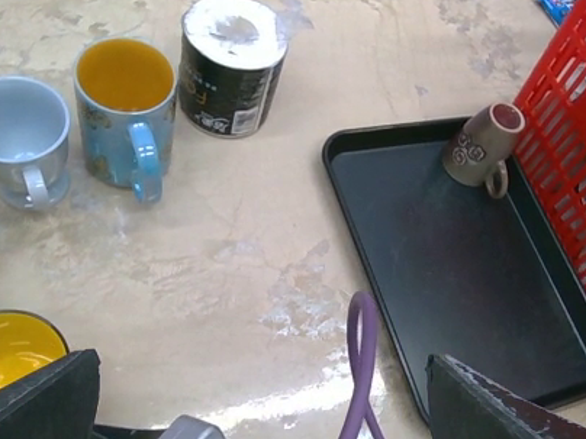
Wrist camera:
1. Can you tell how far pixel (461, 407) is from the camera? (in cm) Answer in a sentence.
The distance from the camera to pixel (461, 407) is 11.6 centimetres.
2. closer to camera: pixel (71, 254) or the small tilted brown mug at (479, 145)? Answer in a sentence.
Comparing how far pixel (71, 254) and the small tilted brown mug at (479, 145) are from the camera, the nearer is pixel (71, 254).
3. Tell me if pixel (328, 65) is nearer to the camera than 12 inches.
No.
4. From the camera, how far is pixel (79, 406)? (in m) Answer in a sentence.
From where the picture was taken, pixel (79, 406) is about 0.129 metres away.
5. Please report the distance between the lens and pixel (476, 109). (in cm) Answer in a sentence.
Along the camera's viewing axis, pixel (476, 109) is 73.7 centimetres out.
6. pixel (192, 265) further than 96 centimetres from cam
No.
